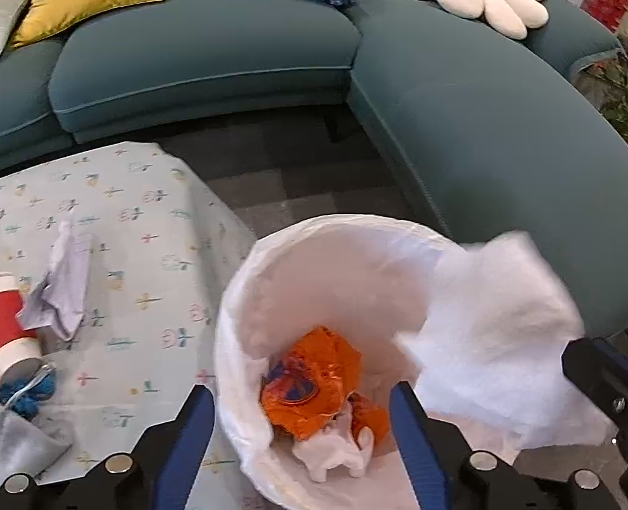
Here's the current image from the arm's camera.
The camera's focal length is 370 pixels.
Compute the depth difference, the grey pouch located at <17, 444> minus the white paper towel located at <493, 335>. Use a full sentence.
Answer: In this image, the grey pouch located at <17, 444> is behind the white paper towel located at <493, 335> by roughly 2.6 centimetres.
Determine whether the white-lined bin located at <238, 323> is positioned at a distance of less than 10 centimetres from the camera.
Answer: no
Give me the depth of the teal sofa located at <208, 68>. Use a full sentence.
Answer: The teal sofa located at <208, 68> sits 68.8 centimetres from the camera.
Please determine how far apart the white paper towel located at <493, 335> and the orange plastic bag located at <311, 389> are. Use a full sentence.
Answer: The real-world distance between the white paper towel located at <493, 335> and the orange plastic bag located at <311, 389> is approximately 29.3 centimetres.
